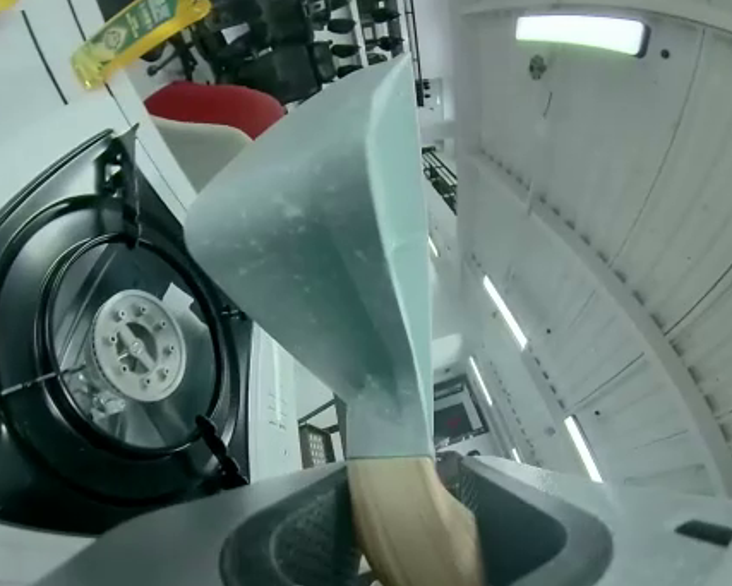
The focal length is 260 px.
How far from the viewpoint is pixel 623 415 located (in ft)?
5.017

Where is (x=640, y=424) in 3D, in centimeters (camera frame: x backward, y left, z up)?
(-130.9, -237.5, -107.4)

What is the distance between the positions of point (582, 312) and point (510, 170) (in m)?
1.923

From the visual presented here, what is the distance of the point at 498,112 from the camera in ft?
8.686

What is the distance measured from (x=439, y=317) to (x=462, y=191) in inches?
85.97

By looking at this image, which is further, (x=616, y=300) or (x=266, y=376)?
(x=616, y=300)

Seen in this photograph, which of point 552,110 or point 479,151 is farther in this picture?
point 479,151

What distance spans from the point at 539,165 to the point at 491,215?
4.444ft

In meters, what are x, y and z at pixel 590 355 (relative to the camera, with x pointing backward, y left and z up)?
(-1.967, -2.249, -0.568)

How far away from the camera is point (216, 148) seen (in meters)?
0.593

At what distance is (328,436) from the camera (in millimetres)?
1513

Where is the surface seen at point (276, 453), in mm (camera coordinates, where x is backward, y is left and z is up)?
(-213, 89, -146)

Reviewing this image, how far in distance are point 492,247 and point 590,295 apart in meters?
1.952

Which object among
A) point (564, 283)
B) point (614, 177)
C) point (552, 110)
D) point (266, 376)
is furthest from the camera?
point (564, 283)

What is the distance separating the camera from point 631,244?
1.342 metres

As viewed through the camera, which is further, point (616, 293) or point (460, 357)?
point (460, 357)

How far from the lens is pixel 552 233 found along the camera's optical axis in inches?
81.01

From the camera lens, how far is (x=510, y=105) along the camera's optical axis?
2373mm

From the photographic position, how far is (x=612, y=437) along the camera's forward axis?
1641mm

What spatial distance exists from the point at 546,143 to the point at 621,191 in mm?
994

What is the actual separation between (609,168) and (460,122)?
2.343m

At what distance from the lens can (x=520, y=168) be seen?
2.592m

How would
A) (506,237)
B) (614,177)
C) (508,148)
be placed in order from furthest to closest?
1. (506,237)
2. (508,148)
3. (614,177)
